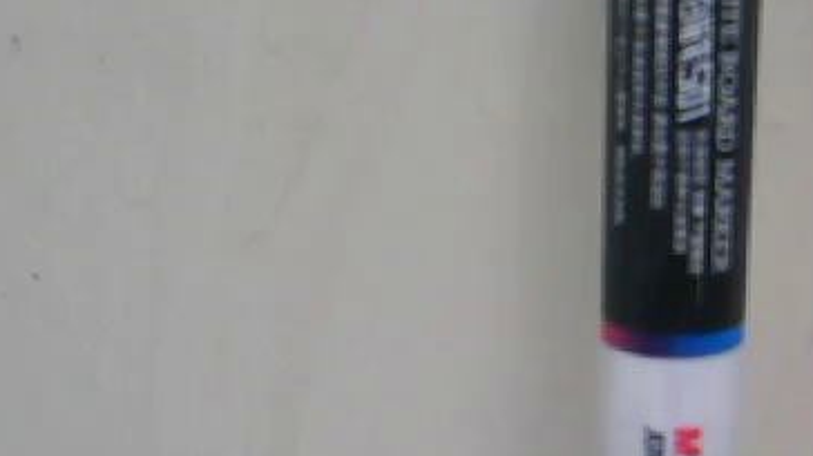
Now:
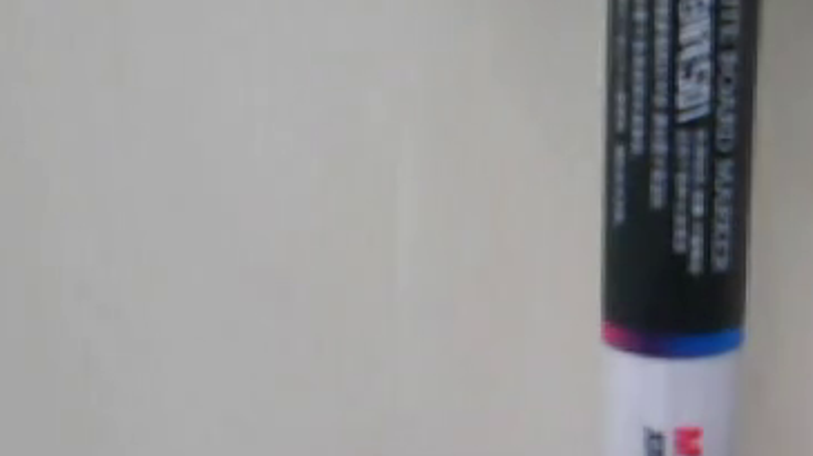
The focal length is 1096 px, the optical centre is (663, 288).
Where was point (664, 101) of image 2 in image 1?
moved
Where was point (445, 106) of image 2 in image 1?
out of view
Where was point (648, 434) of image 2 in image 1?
moved
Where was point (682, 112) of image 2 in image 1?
moved
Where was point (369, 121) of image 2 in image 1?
out of view
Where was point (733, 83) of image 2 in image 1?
moved
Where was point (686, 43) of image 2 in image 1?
moved
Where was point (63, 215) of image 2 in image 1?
out of view
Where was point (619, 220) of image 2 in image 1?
moved
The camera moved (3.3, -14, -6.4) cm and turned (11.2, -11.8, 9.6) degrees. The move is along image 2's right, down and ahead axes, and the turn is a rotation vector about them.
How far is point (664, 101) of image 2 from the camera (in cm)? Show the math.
In image 1: it moved, so can't triangulate
Estimated depth ~ 9.4 cm
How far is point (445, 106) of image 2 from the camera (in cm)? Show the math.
In image 1: out of view, so can't triangulate
Estimated depth ~ 15.1 cm
